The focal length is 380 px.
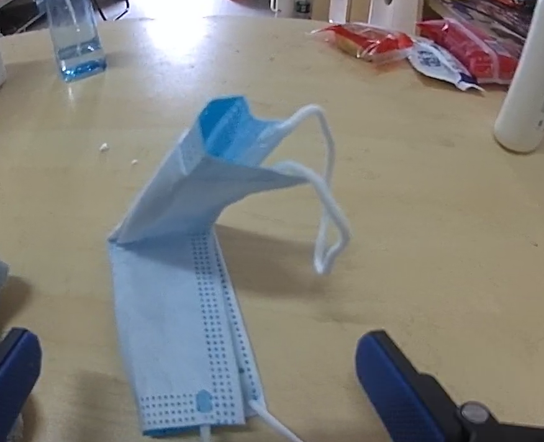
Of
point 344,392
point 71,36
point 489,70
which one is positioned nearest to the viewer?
point 344,392

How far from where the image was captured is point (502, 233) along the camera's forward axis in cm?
19.7

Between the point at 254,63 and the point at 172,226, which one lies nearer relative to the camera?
the point at 172,226

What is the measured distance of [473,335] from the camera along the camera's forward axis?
0.15 metres

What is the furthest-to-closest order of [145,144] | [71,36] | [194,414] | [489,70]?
[489,70]
[71,36]
[145,144]
[194,414]

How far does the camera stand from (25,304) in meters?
0.14

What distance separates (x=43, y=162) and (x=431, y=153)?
250mm

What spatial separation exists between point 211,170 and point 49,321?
10.1 cm

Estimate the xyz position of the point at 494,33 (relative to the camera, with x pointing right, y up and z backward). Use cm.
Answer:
(37.4, 29.2, -48.4)

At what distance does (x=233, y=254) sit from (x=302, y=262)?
31 mm

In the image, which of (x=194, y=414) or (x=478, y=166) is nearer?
(x=194, y=414)

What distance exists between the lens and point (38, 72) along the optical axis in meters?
0.28

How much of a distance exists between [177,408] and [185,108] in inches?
7.73

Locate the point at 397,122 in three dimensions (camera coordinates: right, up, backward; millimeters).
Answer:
(91, 69, -257)

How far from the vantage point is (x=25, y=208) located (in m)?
0.17

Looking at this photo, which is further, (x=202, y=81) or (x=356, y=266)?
(x=202, y=81)

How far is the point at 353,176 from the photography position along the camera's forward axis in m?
0.21

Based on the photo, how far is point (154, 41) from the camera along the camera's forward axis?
0.32m

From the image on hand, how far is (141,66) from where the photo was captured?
28.7cm

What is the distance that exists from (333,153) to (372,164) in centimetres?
2.6

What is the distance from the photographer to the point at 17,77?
27.6 centimetres

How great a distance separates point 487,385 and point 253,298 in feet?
0.37

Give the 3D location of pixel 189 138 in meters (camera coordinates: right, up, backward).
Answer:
(-0.022, 0.023, -0.101)
